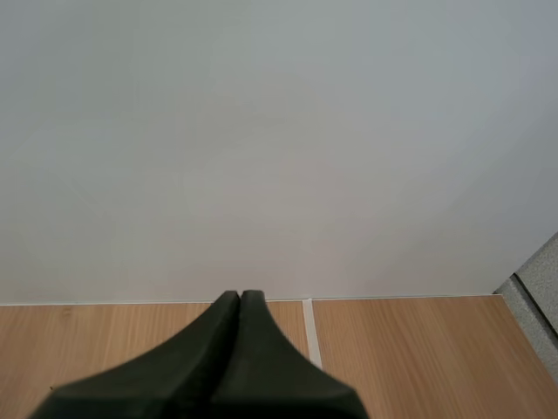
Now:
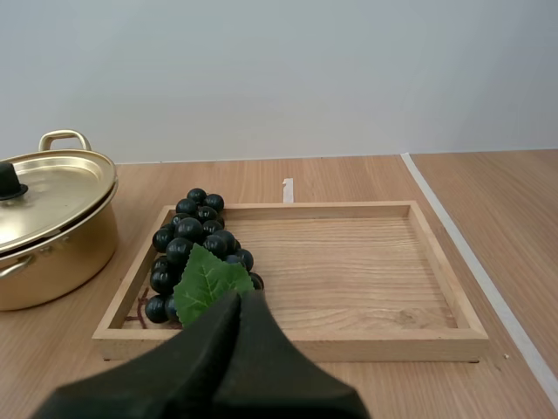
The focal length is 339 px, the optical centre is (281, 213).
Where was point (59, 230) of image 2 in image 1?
out of view
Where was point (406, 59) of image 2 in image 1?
[310, 228]
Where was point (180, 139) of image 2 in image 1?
[22, 280]
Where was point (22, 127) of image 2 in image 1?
out of view
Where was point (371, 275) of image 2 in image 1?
out of view
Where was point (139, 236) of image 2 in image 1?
out of view
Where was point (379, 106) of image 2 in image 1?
[277, 261]
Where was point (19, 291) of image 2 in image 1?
out of view
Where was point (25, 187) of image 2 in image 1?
out of view
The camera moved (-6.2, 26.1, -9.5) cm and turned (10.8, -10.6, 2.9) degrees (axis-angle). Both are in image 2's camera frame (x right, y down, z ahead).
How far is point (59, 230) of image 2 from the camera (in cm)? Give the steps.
Same point in image 1: out of view, so can't triangulate
Depth by eye ≈ 25.3 cm
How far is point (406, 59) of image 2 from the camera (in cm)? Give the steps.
Same point in image 1: (310, 228)
Lens distortion: small
Corrected for the turn = (310, 228) rotated by (-10.8, 10.6, -2.9) degrees = (379, 292)
Disparity in y = 292 − 59 = 233 px
Pixels from centre = 292 − 213 = 79 px
Depth = (focal length × move down − pixels from centre × move ahead) ÷ disparity = (339 × 26.1 − 79 × (-9.5)) ÷ 233 = (8847.9 − (-750.5)) ÷ 233 = 9598.4 ÷ 233 = 41.2 cm
